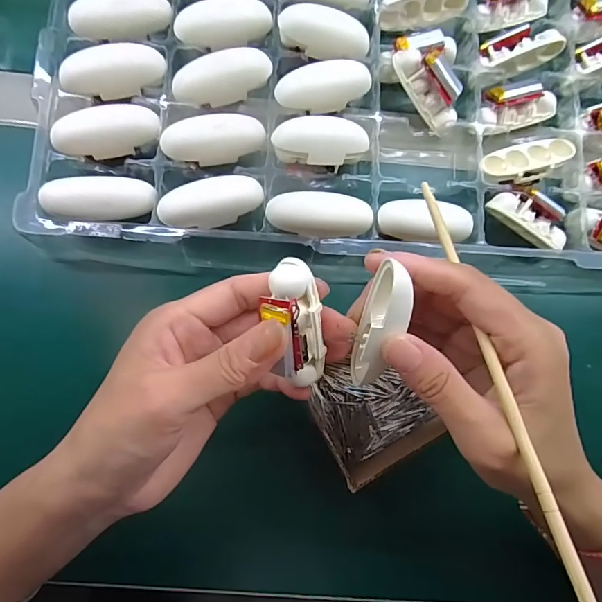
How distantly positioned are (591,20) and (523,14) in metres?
0.049

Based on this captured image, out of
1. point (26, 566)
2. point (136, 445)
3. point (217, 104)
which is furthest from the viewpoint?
point (217, 104)

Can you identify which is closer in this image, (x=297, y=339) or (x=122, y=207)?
(x=297, y=339)

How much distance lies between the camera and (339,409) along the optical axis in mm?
282

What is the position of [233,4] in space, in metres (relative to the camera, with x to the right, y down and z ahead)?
(-0.046, -0.201, 0.289)

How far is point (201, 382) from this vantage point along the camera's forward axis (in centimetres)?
17.5

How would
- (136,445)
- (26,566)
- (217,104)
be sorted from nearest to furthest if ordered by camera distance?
(136,445), (26,566), (217,104)

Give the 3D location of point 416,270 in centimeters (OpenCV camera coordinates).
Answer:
(5.1, -1.3, 18.8)

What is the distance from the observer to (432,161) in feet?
1.050

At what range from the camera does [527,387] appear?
0.178 m

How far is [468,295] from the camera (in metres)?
0.185

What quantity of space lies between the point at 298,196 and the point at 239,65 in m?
0.099

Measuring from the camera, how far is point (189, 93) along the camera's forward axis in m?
0.285

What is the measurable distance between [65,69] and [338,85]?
17.8 cm

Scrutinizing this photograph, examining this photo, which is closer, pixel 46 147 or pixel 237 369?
pixel 237 369

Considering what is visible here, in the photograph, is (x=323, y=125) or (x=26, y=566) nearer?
(x=26, y=566)

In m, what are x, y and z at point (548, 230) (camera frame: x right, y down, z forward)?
(0.168, -0.048, 0.293)

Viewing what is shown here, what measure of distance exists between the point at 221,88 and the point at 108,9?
0.090 meters

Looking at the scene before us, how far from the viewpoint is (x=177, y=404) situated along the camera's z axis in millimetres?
170

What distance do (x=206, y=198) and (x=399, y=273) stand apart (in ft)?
0.492

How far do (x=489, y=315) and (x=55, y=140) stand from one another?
27.1cm

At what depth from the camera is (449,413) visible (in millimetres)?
180

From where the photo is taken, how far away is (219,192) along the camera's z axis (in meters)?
0.275
